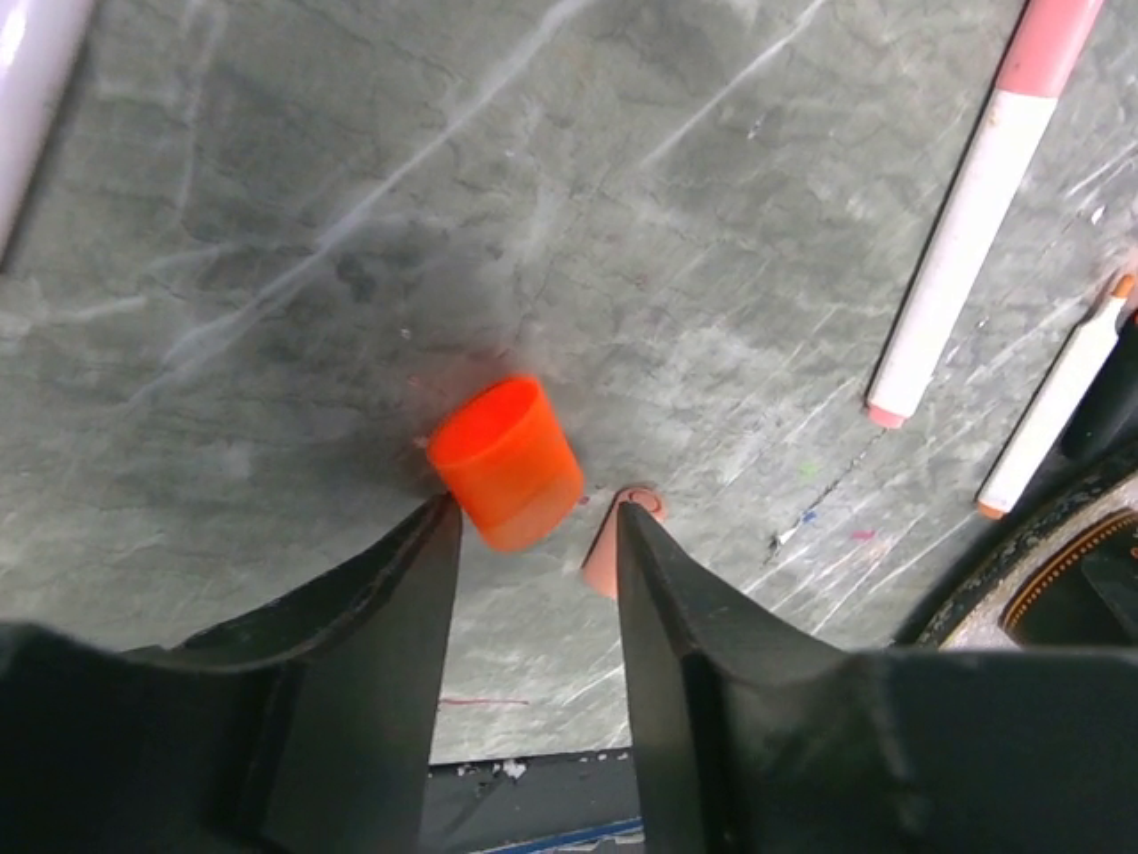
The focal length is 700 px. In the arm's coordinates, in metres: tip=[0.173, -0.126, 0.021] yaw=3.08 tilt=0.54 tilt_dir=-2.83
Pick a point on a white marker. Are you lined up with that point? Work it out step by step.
White marker: pixel (1089, 346)
Where the gripper would land: (539, 514)
Offset right in the image ≈ 0.215 m
Offset up in the image ≈ -0.021 m (measured parallel to the ground, though from here the point appears above the landing spot)
Image right, in the arm's axes = (cos(yaw), sin(yaw)) = (cos(3.08), sin(3.08)) = (-0.998, 0.062)
Image up, in the arm's axes = (-sin(yaw), cos(yaw)) = (-0.062, -0.998)
Move = offset right * image right + offset up * image up = 0.215 * (-0.998, 0.062) + (-0.021) * (-0.062, -0.998) = (-0.213, 0.034) m
Target = tip + move = (0.173, -0.126) + (-0.213, 0.034) = (-0.040, -0.092) m
Length of the move = sqrt((-0.213)^2 + 0.034^2) = 0.216 m
Lined up (within 0.02 m)? 0.216 >= 0.02, so no
